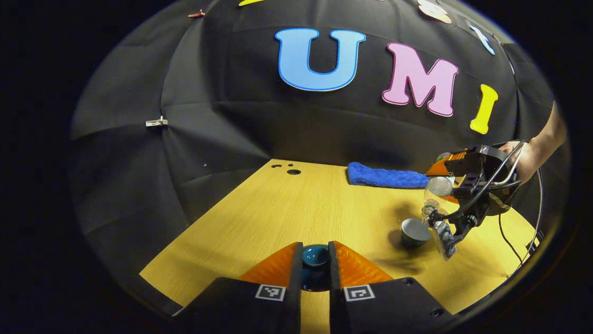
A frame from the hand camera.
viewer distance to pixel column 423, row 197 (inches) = 18.0
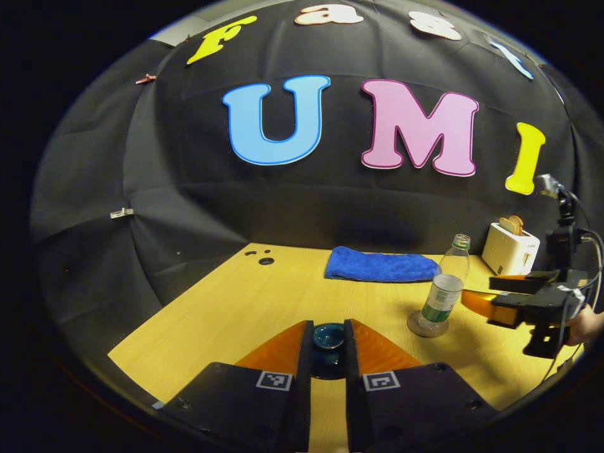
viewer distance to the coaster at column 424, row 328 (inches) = 11.9
